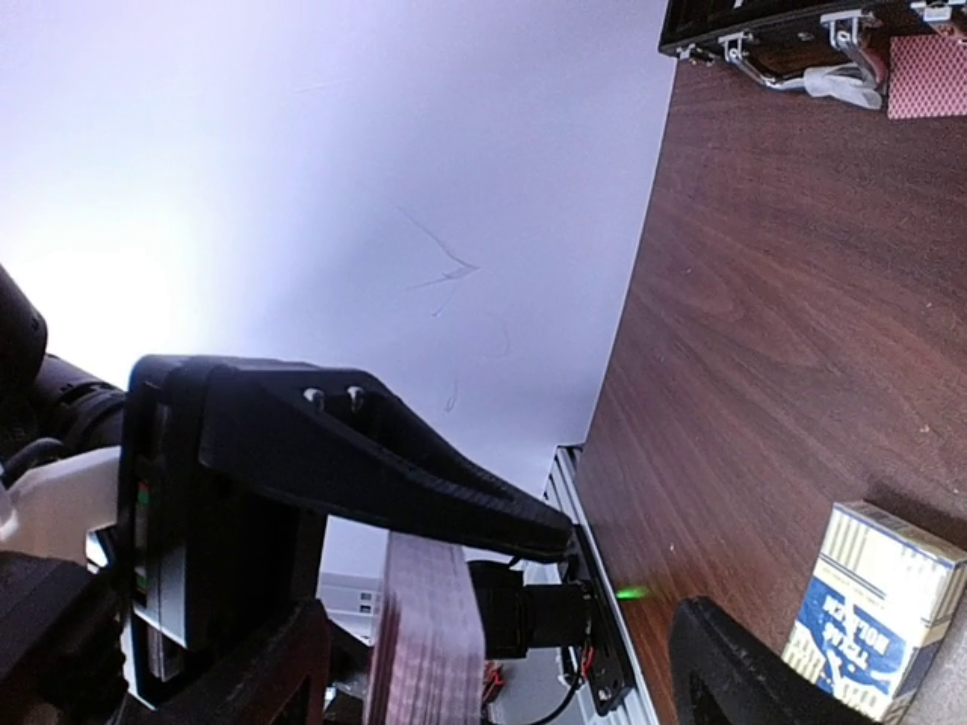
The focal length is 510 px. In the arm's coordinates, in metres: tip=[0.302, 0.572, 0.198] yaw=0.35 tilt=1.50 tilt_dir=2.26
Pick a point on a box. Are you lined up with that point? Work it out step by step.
Box: at (887, 580)
Where the gripper would land if lowered straight down: (499, 633)
Error right in the picture ≈ -0.025 m, ignoring height (the point only appears right of the landing spot because of the viewpoint)
Error up in the picture ≈ 0.014 m
Picture right, in the arm's axes = (cos(yaw), sin(yaw)) = (cos(0.35), sin(0.35)) = (0.939, 0.343)
Picture up, in the arm's axes = (-sin(yaw), cos(yaw)) = (-0.343, 0.939)
Move = error right × picture right + error up × picture up = -0.025 × (0.939, 0.343) + 0.014 × (-0.343, 0.939) = (-0.028, 0.005) m
Goal = tip + move = (0.302, 0.572) + (-0.028, 0.005) = (0.274, 0.577) m
Distance to move = √((-0.028)² + 0.005²) = 0.028 m
Lined up (within 0.02 m)? 0.028 ≥ 0.02, so no
